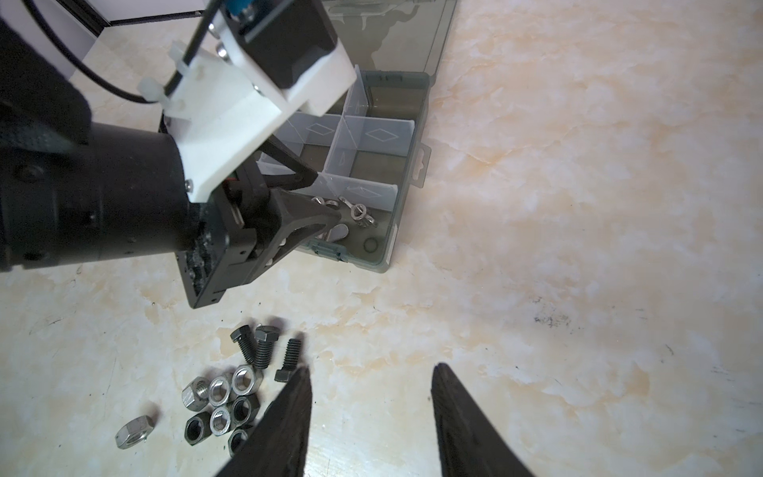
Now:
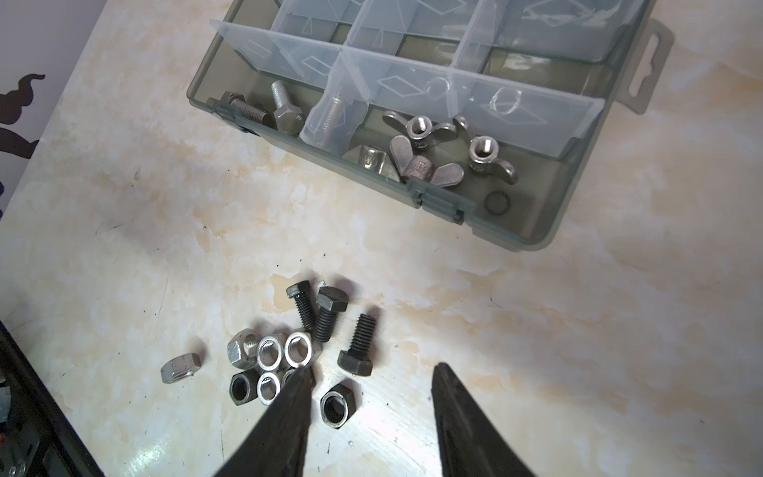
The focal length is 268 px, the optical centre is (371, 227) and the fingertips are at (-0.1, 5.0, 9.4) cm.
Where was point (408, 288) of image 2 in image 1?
[322, 313]
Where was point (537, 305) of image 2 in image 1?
[399, 304]
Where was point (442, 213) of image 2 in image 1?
[330, 256]
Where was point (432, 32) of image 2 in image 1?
[321, 142]
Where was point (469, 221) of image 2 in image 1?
[346, 259]
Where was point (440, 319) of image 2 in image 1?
[345, 329]
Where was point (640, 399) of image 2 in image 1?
[458, 346]
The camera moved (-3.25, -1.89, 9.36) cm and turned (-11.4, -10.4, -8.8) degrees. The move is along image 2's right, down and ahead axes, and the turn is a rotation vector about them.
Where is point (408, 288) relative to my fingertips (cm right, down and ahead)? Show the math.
Same point in image 1: (322, 313)
Lens distortion: small
Without the rotation = (322, 313) rotated by (11.4, 10.4, 8.8) degrees = (364, 252)
Parallax in x = 364 - 408 = -44 px
Pixels from centre = 364 - 371 = -7 px
Depth = (focal length × move right - pixels from centre × move ahead) / parallax = (268 × (-3.25) - (-7) × 9.36) / (-44) = (-871 - (-65.52)) / (-44) = -805.48 / (-44) = 18.3 cm
Right of the camera ≈ 2.5 cm
Down from the camera ≈ 3.9 cm
From the fingertips = (right, down, depth) - fingertips = (2.5, 3.9, 18.3) - (-0.1, 5.0, 9.4) = (2.6, -1.1, 8.9) cm
Is that point where the fingertips would close? no
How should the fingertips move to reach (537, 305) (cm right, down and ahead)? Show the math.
Same point in image 1: (399, 304)
Lens distortion: small
Without the rotation = (399, 304) rotated by (11.4, 10.4, 8.8) degrees = (439, 257)
Parallax in x = 439 - 537 = -98 px
Pixels from centre = 439 - 371 = 68 px
Depth = (focal length × move right - pixels from centre × move ahead) / parallax = (268 × (-3.25) - 68 × 9.36) / (-98) = (-871 - 636.48) / (-98) = -1507.48 / (-98) = 15.4 cm
Right of the camera ≈ 9.6 cm
Down from the camera ≈ 4.2 cm
From the fingertips = (right, down, depth) - fingertips = (9.6, 4.2, 15.4) - (-0.1, 5.0, 9.4) = (9.7, -0.8, 6.0) cm
Is that point where the fingertips would close? no
